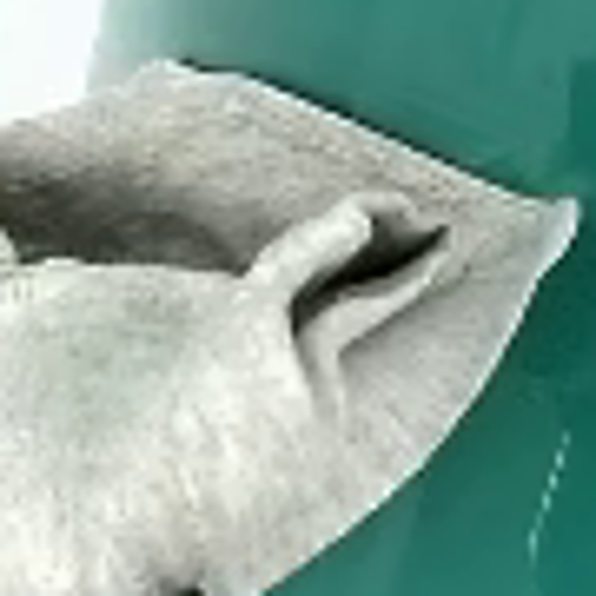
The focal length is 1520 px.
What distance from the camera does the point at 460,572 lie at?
377 mm

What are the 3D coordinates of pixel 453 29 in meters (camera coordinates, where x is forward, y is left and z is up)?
(0.360, -0.035, 0.061)

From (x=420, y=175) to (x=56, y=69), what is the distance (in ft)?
0.310

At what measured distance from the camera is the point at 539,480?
0.372 meters

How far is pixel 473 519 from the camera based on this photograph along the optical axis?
375mm

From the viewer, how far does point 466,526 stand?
0.375 m

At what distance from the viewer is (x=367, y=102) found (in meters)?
0.364

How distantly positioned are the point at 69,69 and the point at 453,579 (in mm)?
156

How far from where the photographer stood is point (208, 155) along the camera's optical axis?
1.159 feet

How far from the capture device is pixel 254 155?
352mm

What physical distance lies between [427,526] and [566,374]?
0.161ft

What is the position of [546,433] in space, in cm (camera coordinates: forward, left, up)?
(37.0, -5.8, -3.2)

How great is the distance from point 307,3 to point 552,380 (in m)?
0.105

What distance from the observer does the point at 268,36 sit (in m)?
0.367

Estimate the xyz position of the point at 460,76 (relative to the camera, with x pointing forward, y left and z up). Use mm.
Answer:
(361, -36, 51)

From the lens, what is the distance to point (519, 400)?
0.370 m

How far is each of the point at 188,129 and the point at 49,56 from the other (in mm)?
46
